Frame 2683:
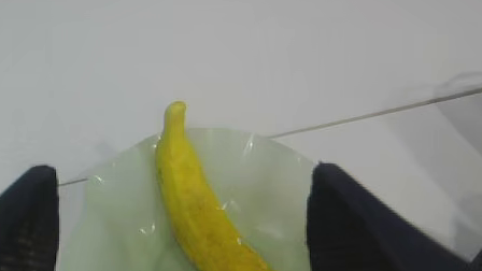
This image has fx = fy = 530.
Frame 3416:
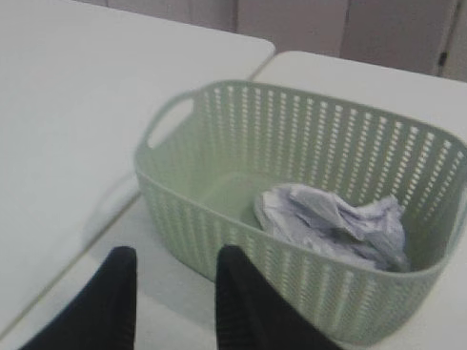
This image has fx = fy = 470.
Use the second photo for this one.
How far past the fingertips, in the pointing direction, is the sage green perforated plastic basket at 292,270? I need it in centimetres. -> approx. 13.2 centimeters
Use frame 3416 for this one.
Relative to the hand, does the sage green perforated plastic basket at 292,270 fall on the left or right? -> right
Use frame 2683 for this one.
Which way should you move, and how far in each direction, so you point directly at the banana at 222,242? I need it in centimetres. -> right: 3.1 centimeters / down: 18.7 centimeters
